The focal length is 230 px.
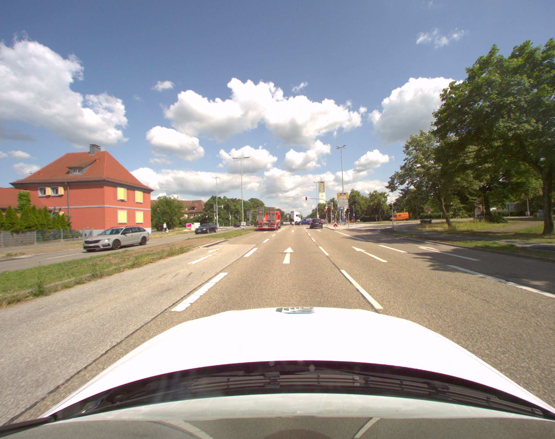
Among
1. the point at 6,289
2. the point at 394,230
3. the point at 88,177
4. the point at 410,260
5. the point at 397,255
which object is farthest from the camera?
the point at 88,177

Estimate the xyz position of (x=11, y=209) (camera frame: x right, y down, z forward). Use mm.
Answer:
(-21252, -807, 20120)

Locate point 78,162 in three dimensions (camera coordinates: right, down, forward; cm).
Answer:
(-2381, -674, 2969)

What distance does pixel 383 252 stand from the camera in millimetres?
10000

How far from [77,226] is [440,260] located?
33.9 m

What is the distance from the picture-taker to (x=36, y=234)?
22.0m

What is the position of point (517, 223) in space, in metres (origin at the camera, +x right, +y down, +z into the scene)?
(25.58, 0.45, 23.10)

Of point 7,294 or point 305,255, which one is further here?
point 305,255

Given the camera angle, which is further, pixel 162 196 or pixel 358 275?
pixel 162 196

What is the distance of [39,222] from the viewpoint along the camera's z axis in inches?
864

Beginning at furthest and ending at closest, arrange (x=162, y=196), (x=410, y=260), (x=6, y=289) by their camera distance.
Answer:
(x=162, y=196), (x=410, y=260), (x=6, y=289)

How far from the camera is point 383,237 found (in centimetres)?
1762

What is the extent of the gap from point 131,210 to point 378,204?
211ft

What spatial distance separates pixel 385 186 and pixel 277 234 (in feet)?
44.3

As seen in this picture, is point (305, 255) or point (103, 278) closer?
point (103, 278)

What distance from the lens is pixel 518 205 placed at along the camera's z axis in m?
63.8

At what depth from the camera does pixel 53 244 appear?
21.6 meters

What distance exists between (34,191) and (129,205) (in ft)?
29.6

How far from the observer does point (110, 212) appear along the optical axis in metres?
27.8

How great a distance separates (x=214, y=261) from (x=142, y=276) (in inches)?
98.8

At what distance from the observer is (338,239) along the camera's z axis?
17.2 m

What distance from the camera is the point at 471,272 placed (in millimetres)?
6181

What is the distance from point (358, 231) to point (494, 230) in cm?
1147
